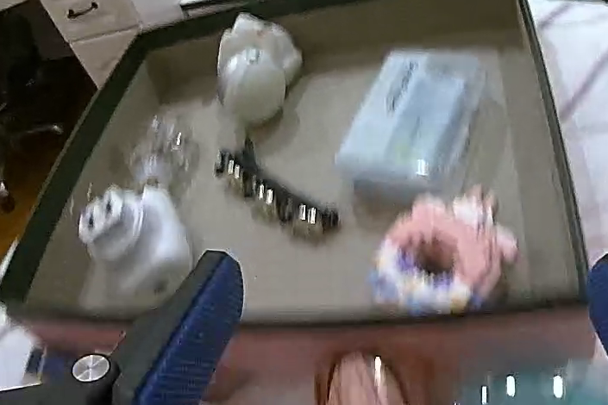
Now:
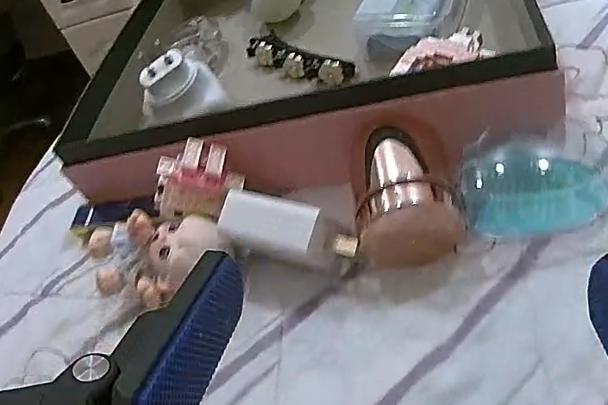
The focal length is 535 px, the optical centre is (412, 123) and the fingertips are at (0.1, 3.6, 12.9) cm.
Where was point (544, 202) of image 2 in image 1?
out of view
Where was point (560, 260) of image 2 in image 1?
out of view
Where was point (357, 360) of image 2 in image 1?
out of view
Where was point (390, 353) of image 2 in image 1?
out of view
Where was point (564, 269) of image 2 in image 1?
out of view
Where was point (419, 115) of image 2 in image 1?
[406, 342]
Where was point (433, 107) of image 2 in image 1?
[424, 337]
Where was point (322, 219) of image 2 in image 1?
out of view
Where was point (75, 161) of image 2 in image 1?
[20, 315]
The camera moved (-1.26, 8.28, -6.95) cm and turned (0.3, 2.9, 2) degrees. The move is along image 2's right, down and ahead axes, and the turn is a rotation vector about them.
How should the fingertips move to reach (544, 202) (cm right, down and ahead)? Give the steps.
Match in image 1: out of view, so can't triangulate
Depth ≈ 23.6 cm
Right of the camera ≈ 6.0 cm
Down from the camera ≈ 3.6 cm
From the fingertips = (right, down, depth) − fingertips = (6.0, 3.6, 23.6) − (0.1, 3.6, 12.9) = (5.9, 0.0, 10.7) cm
Would the fingertips close on that exact spot? no
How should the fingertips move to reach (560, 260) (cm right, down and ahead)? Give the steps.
Match in image 1: out of view, so can't triangulate
Depth ≈ 21.3 cm
Right of the camera ≈ 6.2 cm
Down from the camera ≈ 5.8 cm
From the fingertips = (right, down, depth) − fingertips = (6.2, 5.8, 21.3) − (0.1, 3.6, 12.9) = (6.1, 2.2, 8.4) cm
Would the fingertips close on that exact spot? no
